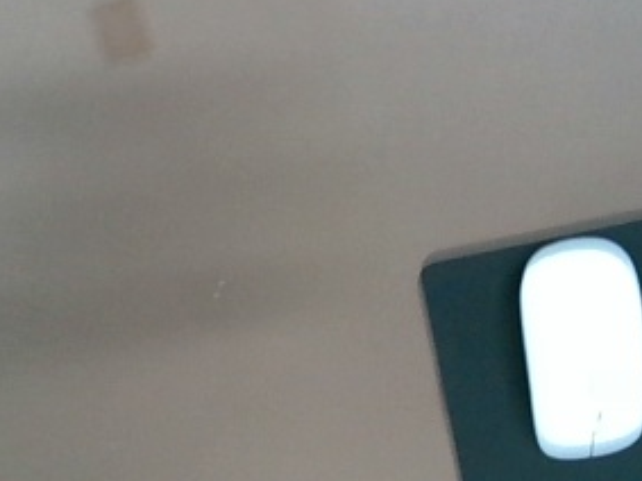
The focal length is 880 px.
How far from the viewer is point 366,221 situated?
17.28 inches

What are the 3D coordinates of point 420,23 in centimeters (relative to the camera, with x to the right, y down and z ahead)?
(4.7, -10.2, 41.0)

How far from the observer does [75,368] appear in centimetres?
46.1

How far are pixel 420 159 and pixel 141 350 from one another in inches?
6.86

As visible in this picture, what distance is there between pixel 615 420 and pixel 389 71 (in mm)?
216

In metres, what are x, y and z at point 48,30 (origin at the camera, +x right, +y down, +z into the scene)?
(-0.129, -0.100, 0.409)

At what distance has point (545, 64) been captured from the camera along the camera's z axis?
41.6cm

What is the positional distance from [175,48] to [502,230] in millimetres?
183

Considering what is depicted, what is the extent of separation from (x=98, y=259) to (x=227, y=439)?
0.119 m

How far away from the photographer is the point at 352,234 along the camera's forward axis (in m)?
0.441

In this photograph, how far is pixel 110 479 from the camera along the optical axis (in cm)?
48.2

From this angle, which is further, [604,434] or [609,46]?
[604,434]

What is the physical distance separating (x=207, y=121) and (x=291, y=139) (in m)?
0.042

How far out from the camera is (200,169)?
0.430m

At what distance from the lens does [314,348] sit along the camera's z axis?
0.459 m

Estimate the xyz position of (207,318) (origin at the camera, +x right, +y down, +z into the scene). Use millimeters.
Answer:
(-59, 40, 453)

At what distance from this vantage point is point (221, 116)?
0.422m

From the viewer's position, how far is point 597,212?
0.439m

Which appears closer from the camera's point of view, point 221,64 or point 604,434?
point 221,64

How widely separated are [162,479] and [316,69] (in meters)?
0.237
